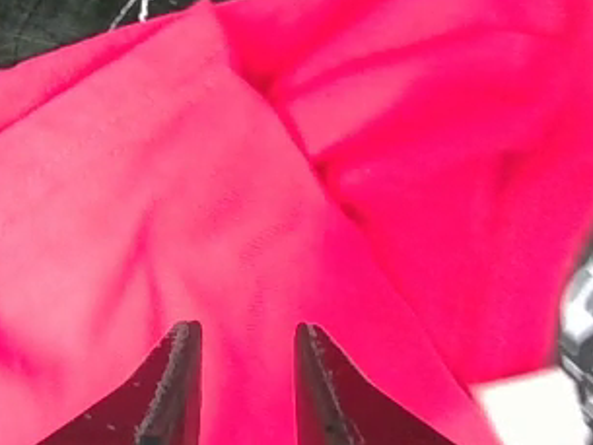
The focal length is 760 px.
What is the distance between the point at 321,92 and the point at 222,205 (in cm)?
4.1

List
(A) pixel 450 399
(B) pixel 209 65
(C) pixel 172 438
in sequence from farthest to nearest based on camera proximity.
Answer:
(A) pixel 450 399 > (B) pixel 209 65 > (C) pixel 172 438

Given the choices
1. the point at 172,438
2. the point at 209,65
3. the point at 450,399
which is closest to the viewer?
the point at 172,438

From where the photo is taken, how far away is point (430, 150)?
0.217 metres

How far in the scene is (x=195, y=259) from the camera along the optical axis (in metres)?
0.213

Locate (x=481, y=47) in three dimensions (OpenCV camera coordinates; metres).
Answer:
(0.050, -0.048, 0.211)

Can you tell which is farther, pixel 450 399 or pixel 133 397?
pixel 450 399

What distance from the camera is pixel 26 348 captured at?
8.11 inches

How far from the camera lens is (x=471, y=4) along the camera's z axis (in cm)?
21.1

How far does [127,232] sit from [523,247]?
0.118 meters

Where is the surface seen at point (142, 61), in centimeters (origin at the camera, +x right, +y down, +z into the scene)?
(-4.1, -4.3, 20.0)

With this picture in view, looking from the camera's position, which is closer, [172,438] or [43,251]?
[172,438]

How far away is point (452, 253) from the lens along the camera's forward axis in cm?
22.9

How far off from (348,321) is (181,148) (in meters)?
0.069

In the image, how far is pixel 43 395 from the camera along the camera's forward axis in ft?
0.681

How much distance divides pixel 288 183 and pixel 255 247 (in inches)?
0.80

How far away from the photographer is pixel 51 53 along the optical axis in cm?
19.9

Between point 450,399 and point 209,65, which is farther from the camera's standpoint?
point 450,399

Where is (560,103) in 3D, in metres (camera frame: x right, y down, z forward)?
(0.076, -0.034, 0.223)

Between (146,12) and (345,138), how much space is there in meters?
0.064

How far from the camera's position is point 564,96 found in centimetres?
22.3

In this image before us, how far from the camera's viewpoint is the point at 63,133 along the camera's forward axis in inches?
7.93
